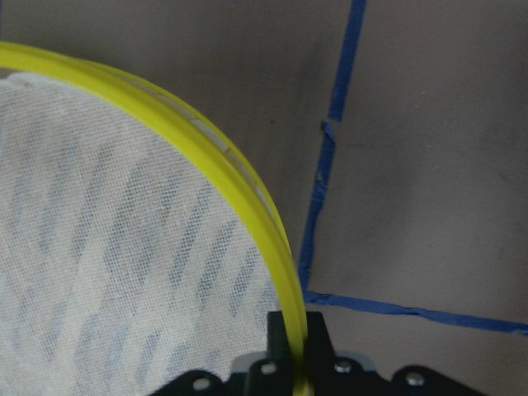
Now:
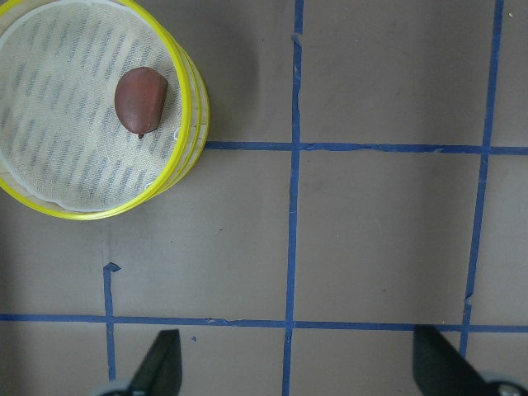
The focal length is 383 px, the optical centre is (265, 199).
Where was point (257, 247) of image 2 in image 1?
out of view
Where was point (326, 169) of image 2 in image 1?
[344, 337]
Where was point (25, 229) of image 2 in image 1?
out of view
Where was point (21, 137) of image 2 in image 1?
out of view
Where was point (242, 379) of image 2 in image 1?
out of view
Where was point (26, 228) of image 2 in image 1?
out of view
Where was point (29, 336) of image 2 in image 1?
out of view
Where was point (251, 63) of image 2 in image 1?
[247, 156]
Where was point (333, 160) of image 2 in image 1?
[358, 325]
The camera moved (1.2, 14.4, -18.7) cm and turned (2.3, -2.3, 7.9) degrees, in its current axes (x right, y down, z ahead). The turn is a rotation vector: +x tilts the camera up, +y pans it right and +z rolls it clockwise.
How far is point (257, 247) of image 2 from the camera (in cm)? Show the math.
Same point in image 1: out of view, so can't triangulate
Depth ≈ 49.1 cm
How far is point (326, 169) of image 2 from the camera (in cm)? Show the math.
Same point in image 1: (344, 337)
Lens distortion: small
Without the rotation = (344, 337) rotated by (-2.3, 2.3, -7.9) degrees = (381, 342)
Parallax in y = 342 - 169 = 173 px
Pixels from centre = 342 - 199 = 143 px
Depth = (focal length × move down - pixels from centre × move ahead) / parallax = (383 × 14.4 - 143 × (-18.7)) / 173 = (5515.2 - (-2674.1)) / 173 = 8189.3 / 173 = 47.3 cm
